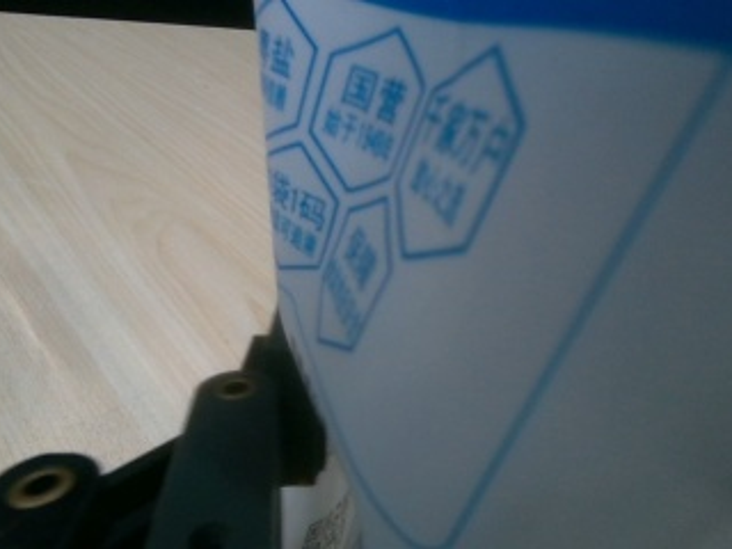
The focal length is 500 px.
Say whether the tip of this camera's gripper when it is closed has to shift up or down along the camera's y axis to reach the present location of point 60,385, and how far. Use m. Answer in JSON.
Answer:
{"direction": "down", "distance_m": 0.031}

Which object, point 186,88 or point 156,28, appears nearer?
point 186,88

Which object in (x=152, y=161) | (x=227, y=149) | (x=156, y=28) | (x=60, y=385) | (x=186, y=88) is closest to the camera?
(x=60, y=385)

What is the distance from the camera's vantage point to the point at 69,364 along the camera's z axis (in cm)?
17.3

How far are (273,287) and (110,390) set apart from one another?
87 millimetres

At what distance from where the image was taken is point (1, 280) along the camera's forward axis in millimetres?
196

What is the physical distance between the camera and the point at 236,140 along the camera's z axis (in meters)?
0.357

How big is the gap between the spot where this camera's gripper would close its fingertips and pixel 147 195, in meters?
0.211

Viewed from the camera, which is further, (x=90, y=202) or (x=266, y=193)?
(x=266, y=193)

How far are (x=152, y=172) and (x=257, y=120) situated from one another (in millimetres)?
128

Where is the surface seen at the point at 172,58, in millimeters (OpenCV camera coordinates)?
(-185, -207, 467)

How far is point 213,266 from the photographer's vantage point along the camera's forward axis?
0.237m

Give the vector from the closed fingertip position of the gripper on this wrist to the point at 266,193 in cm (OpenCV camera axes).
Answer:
(-6.6, -5.7, 19.4)

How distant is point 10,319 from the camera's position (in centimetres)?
18.2

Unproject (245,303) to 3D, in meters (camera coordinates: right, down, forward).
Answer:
(-0.054, 0.013, 0.222)

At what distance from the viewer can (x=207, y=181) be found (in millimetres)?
301

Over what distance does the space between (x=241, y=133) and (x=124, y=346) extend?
226 millimetres

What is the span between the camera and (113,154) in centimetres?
30.0

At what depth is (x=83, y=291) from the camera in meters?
0.202

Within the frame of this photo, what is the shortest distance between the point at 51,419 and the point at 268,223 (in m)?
0.154

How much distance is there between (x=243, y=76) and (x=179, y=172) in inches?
8.42

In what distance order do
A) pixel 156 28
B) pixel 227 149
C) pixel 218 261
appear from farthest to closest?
pixel 156 28
pixel 227 149
pixel 218 261

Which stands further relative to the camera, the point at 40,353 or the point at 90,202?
the point at 90,202

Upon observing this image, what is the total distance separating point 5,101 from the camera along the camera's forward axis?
321mm

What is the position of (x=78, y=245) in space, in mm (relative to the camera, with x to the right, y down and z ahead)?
(-134, -13, 225)

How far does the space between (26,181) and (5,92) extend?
127mm
